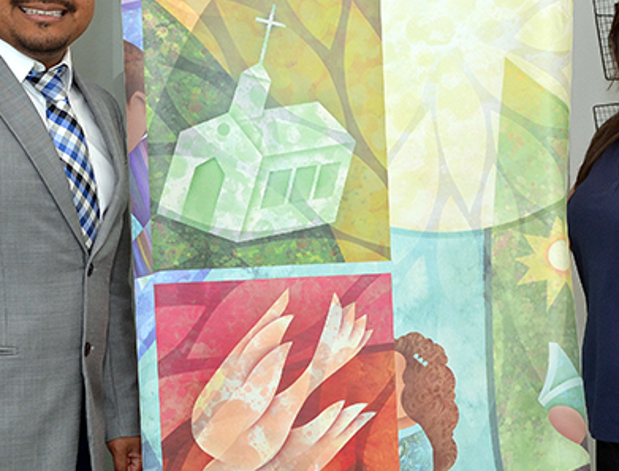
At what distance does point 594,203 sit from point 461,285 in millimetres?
239

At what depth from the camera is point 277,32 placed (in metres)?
1.58

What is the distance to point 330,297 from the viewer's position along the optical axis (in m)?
1.60

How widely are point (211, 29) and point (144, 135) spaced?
0.62ft

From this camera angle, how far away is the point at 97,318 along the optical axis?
169 cm

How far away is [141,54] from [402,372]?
62 centimetres

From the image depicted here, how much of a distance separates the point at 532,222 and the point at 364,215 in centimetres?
26

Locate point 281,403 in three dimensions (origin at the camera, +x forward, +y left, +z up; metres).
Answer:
(1.60, 0.04, -0.25)

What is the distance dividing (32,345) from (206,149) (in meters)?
0.39

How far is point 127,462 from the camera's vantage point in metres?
1.83

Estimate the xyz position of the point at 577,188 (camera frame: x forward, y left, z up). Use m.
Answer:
(1.65, -0.43, 0.07)

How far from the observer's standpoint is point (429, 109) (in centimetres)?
159

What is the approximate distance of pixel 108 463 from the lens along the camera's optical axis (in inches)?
71.1

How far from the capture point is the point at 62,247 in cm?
163

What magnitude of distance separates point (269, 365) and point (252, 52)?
474 mm

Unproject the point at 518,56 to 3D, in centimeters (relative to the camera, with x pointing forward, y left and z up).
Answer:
(160, -33, 28)

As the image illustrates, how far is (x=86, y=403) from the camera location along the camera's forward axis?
169 centimetres

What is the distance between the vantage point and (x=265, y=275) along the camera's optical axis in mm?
1590
